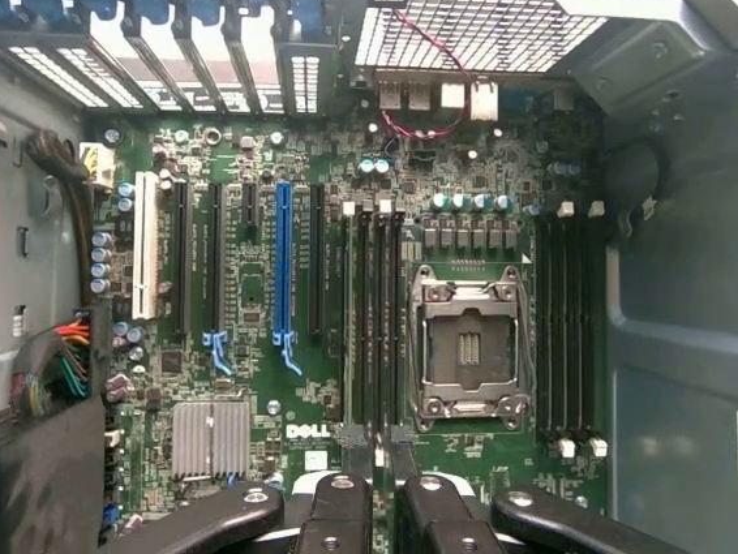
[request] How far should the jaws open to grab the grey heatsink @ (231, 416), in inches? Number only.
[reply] 0.9
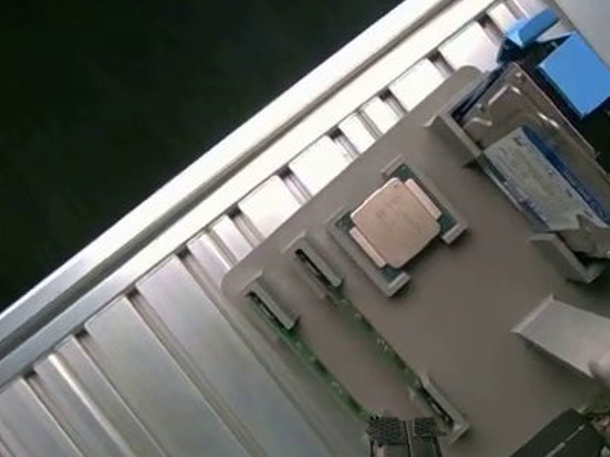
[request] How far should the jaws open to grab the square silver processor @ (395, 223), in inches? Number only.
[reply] 2.0
